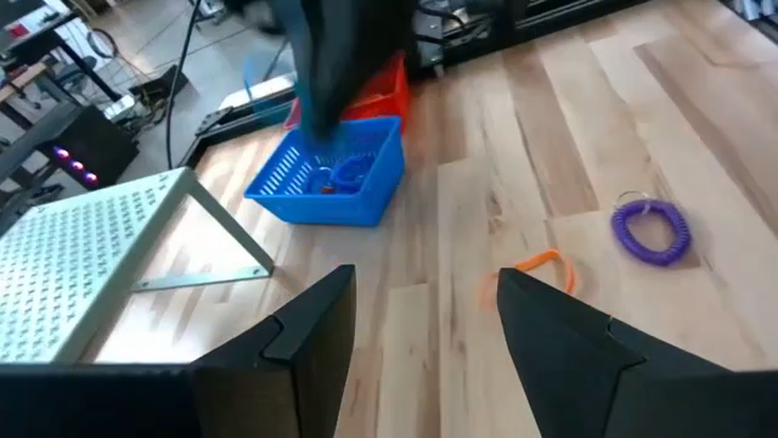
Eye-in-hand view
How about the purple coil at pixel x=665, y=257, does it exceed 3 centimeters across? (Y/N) Y.
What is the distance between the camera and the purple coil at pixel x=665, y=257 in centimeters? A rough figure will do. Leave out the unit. 26
